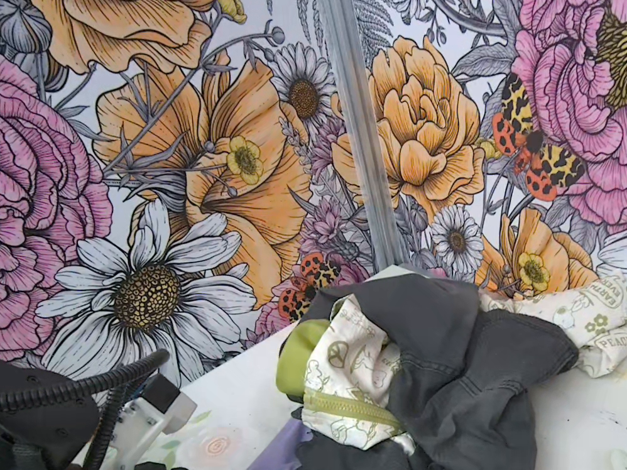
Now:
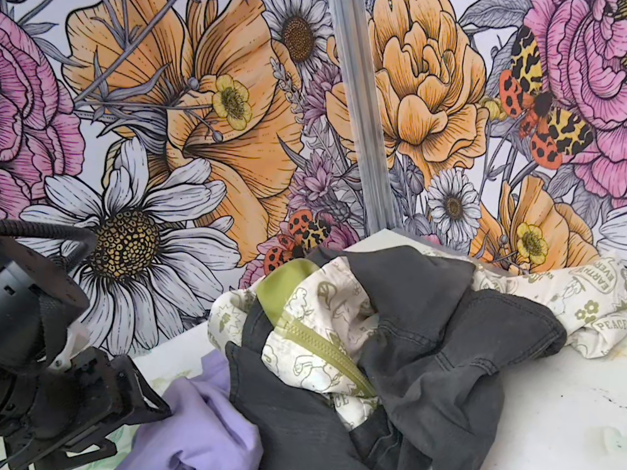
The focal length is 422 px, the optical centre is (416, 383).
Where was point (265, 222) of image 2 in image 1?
[278, 266]
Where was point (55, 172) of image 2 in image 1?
[86, 235]
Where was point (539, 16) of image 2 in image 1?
[525, 63]
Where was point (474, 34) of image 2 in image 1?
[466, 83]
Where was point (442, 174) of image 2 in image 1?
[444, 211]
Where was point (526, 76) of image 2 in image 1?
[517, 117]
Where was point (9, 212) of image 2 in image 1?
[45, 274]
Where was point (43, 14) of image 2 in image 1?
[76, 99]
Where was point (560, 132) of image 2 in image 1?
[553, 167]
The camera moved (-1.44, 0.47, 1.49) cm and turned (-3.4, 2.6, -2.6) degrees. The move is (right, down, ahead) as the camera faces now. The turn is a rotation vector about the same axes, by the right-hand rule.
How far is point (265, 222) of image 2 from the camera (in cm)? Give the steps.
Same point in image 1: (278, 266)
Lens distortion: small, but non-square pixels can throw off triangulation
Depth by eye: about 74.2 cm
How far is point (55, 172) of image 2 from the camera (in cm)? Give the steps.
Same point in image 1: (86, 235)
Lens distortion: small, but non-square pixels can throw off triangulation
Depth by eye: about 53.5 cm
